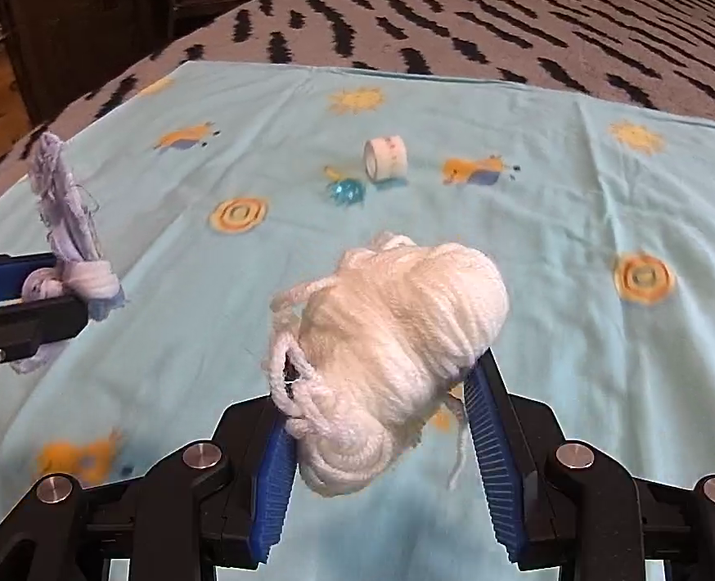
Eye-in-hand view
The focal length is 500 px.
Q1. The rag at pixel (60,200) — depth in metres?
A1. Around 0.146m.

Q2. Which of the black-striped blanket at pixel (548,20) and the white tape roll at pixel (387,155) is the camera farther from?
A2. The black-striped blanket.

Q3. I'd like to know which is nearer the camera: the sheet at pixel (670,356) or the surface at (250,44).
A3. The sheet at pixel (670,356).

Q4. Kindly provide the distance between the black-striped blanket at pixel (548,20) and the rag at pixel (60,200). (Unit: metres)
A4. Around 0.810m.

